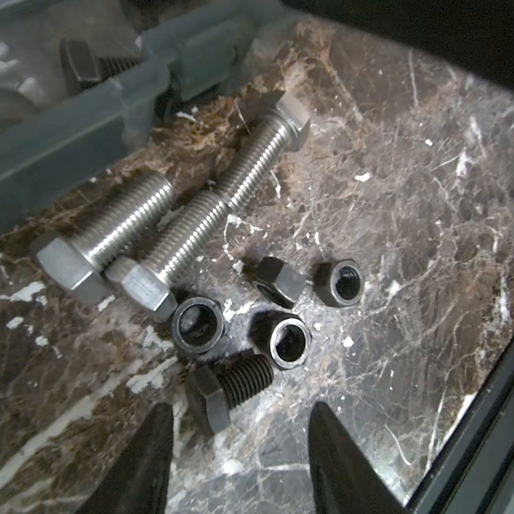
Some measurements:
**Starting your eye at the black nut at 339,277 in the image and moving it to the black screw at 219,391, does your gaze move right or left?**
Left.

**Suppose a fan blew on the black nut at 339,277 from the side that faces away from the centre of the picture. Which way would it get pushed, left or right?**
Left.

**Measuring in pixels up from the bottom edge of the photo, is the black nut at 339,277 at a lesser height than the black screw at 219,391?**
No.

